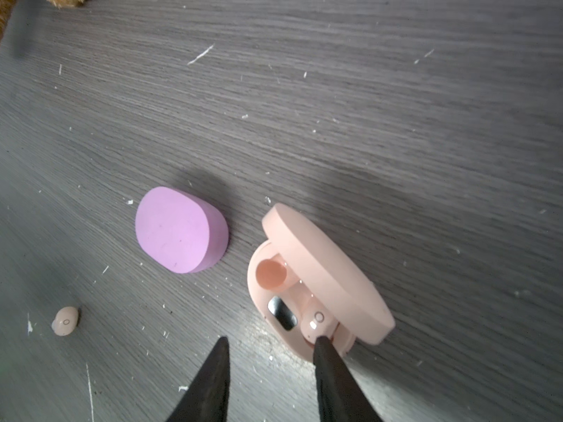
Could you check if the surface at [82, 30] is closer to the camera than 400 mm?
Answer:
Yes
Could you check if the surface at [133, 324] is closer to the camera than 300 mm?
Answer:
Yes
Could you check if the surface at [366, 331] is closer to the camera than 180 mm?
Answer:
Yes
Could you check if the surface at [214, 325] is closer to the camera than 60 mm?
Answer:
No
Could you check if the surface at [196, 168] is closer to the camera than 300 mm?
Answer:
Yes
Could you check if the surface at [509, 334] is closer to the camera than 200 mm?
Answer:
Yes
